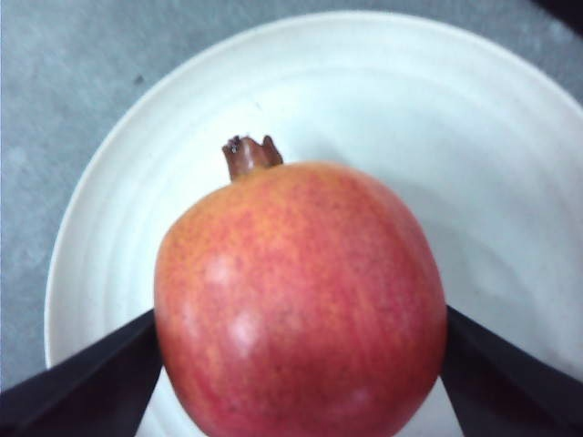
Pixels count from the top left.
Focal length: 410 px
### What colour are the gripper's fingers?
The gripper's fingers are black.

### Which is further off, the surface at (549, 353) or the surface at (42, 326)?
The surface at (42, 326)

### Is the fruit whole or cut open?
The fruit is whole.

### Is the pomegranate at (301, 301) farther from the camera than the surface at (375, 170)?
No

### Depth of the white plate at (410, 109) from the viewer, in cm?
Roughly 16.3 cm

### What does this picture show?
A pomegranate is held between two dark gripper fingers above a pale round plate on a grey surface.

